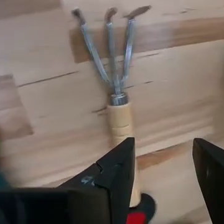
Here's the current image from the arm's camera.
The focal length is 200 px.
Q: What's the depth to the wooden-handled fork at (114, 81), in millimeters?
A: Approx. 160 mm.
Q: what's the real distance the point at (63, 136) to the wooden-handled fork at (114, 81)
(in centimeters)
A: Approx. 6.1 cm.
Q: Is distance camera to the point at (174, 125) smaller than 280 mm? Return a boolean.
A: True
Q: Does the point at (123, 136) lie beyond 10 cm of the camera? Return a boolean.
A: True
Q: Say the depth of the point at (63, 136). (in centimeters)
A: Approx. 17.2 cm.
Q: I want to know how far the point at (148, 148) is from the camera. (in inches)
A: Approx. 7.5 in.
